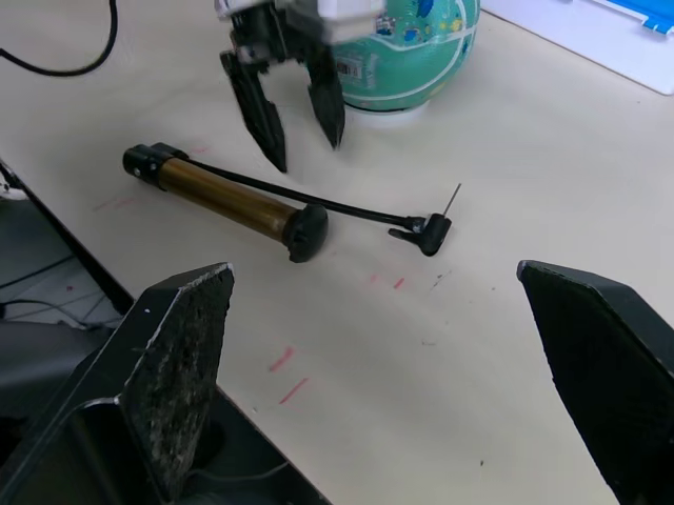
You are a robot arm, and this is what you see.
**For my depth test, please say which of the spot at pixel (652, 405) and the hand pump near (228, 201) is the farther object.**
the hand pump near (228, 201)

